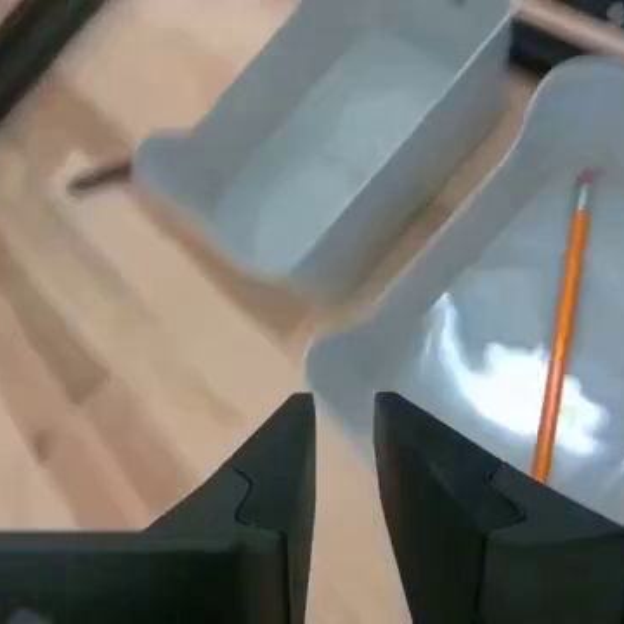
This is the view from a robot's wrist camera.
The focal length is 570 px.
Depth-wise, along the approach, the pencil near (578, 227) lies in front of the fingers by 20.1 cm.
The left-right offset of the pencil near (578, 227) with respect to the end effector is 14.4 cm to the right.
